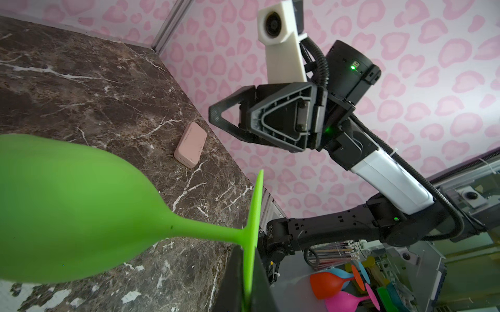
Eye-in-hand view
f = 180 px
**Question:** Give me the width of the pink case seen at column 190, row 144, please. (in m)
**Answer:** ~0.074 m.

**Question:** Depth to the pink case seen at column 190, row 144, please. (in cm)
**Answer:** ~52.4 cm.

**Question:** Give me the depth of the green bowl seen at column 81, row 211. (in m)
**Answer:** ~0.087 m.

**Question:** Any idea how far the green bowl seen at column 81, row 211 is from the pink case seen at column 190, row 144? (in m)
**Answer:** ~0.448 m.

